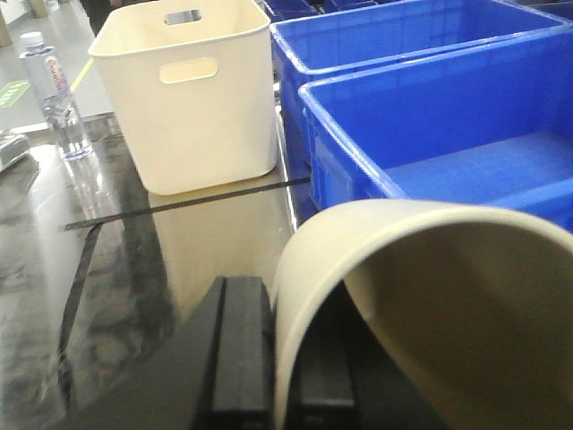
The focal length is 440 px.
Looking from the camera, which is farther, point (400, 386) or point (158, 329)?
point (158, 329)

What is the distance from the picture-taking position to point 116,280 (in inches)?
21.71

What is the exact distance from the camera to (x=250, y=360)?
8.4cm

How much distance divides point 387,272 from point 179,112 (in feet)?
1.646

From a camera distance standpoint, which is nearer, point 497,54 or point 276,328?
point 276,328

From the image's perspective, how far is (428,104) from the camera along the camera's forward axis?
0.622 m

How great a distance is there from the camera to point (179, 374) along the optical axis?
7.5cm

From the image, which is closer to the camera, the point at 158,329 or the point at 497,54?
the point at 158,329

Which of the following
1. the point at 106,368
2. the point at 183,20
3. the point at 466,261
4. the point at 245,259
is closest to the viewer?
the point at 466,261

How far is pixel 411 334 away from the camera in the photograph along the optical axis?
15.8 cm

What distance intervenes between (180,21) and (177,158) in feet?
1.202

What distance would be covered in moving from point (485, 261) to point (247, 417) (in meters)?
0.086

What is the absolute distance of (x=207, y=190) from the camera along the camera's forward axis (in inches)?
27.53

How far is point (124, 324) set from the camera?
0.489 meters

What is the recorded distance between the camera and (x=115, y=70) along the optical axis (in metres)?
0.573

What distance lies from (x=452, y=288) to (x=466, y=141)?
1.940 feet

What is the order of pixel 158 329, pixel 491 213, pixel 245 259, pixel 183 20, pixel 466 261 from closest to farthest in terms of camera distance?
pixel 491 213 → pixel 466 261 → pixel 158 329 → pixel 245 259 → pixel 183 20

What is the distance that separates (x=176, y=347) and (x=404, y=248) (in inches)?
3.91

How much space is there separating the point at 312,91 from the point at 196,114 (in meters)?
0.169

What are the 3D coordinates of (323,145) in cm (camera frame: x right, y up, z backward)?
(5.0, 5.2, -47.3)

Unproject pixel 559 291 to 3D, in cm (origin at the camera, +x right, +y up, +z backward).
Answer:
(6.8, -2.4, -10.8)

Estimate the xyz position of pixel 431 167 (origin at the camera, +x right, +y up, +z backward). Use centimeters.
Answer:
(23.0, 4.1, -65.8)

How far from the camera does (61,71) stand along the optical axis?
758 mm
